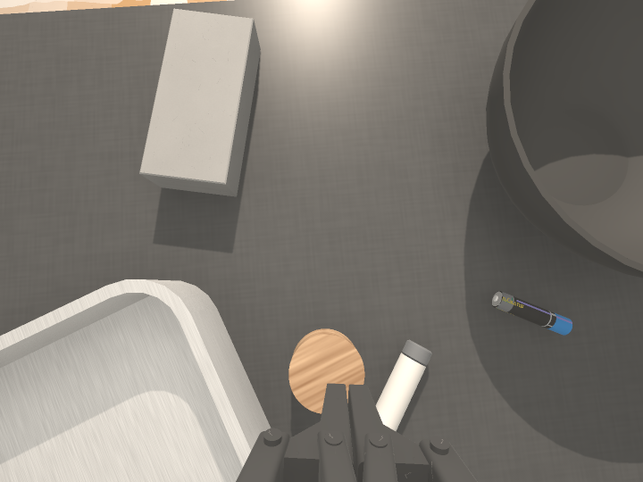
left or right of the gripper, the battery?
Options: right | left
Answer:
right
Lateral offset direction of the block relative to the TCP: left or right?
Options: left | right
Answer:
left
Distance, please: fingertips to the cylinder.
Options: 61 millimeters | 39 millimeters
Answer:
61 millimeters
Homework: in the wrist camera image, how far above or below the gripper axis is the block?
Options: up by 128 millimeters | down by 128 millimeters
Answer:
up by 128 millimeters
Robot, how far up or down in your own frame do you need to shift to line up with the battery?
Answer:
Up by 8 millimeters
